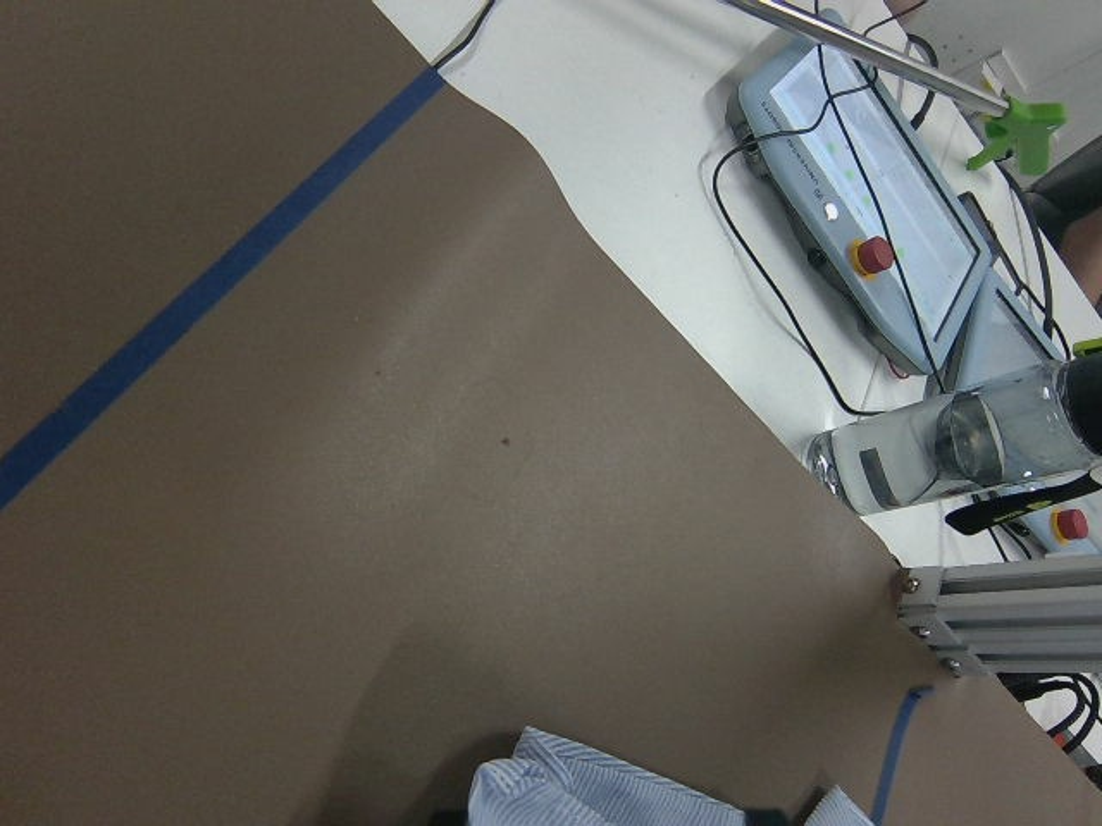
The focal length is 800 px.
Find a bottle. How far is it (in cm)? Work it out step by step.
Position in the image: (1016, 431)
Edge pixels: (949, 394), (978, 490)
Apparent size = sqrt((978 - 949)**2 + (490 - 394)**2) = 100 px
Real size ~ 6.4 cm
Depth = focal length * real size / apparent size = 800 * 6.4 / 100 = 51.2 cm
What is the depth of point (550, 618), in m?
0.32
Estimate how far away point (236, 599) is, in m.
0.25
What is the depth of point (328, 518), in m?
0.28
